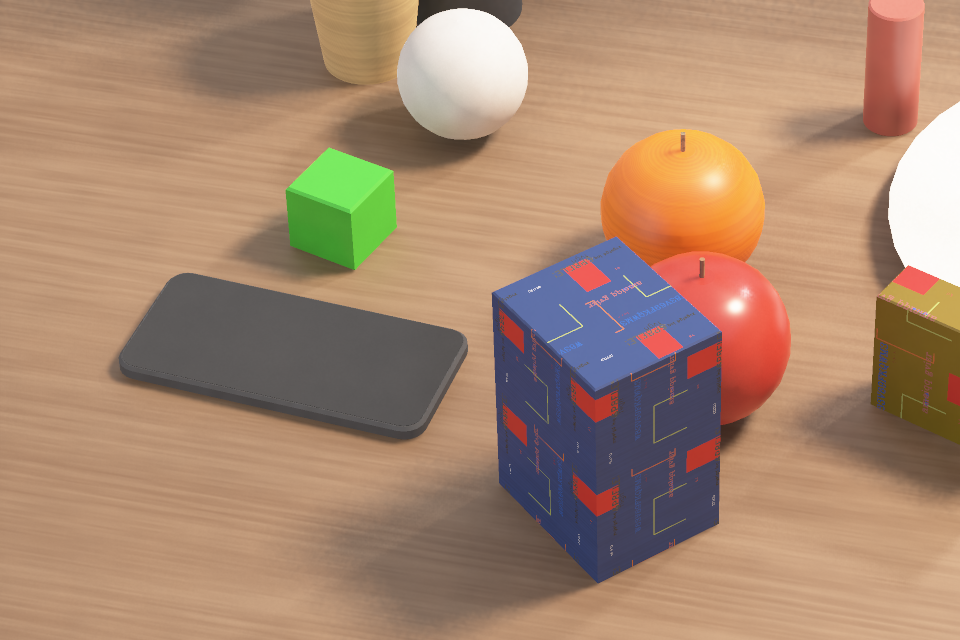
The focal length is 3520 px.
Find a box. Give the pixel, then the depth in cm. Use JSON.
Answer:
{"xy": [608, 407], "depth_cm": 149.5}

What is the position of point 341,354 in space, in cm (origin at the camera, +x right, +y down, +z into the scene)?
(-6.6, 1.6, 167.0)

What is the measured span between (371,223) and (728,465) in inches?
9.09

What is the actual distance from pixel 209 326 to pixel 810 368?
0.943 feet

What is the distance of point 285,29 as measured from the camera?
1883 mm

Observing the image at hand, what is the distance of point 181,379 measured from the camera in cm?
166.1

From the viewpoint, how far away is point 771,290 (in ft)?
5.28

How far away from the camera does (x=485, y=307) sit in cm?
170.5

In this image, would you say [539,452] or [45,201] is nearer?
[539,452]

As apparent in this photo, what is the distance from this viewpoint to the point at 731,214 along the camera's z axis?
166.6 centimetres

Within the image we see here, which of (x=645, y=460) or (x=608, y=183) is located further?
(x=608, y=183)

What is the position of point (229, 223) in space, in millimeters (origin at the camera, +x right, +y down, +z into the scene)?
(-125, -48, 1760)

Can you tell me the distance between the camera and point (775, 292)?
1.61 meters

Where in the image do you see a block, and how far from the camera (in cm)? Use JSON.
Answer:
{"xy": [341, 208], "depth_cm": 170.7}

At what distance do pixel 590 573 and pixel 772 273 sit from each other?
0.23 metres

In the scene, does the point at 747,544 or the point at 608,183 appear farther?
the point at 608,183

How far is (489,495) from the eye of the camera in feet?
5.27

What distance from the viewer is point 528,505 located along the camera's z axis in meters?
1.59

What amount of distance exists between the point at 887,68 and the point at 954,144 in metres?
0.05
